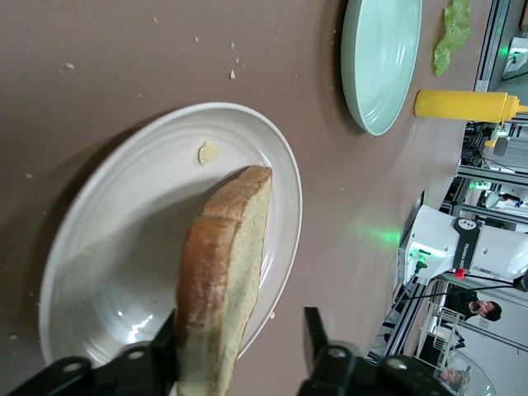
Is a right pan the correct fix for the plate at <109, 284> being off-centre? no
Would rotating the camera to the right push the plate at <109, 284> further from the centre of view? yes
